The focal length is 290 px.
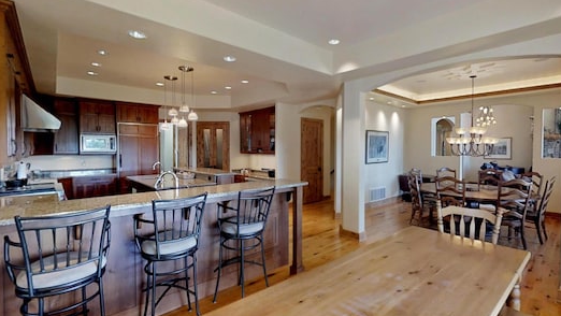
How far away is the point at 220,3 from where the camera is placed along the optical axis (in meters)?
2.84

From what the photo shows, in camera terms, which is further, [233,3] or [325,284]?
[233,3]

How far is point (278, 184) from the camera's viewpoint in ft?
11.2

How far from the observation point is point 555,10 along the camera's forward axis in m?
2.26

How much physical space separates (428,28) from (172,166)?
7.40m

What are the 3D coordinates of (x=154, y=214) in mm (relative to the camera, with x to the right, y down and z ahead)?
(-911, 409, 2222)

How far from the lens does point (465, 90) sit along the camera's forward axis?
6.63 m

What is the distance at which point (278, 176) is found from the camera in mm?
7113

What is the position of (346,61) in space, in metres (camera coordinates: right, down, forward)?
(0.91, -1.31, 3.94)

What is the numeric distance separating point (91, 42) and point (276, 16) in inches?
98.2

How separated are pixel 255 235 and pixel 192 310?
844 mm

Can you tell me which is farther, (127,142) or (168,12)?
(127,142)

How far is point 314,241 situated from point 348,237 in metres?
0.57

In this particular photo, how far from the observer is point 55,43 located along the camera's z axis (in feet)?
10.2

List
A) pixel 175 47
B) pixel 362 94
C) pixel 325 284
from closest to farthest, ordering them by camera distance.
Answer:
pixel 325 284 < pixel 175 47 < pixel 362 94

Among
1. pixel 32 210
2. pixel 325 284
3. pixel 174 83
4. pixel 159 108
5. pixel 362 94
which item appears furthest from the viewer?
pixel 159 108

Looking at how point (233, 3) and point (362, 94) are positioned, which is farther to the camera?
point (362, 94)

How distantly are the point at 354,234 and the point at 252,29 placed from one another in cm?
331

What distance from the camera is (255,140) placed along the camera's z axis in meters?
7.90

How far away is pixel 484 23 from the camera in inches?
104

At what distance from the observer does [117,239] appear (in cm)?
252

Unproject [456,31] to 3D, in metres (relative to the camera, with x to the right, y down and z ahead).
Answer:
(1.77, -1.27, 2.83)

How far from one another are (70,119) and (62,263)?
5.41 metres
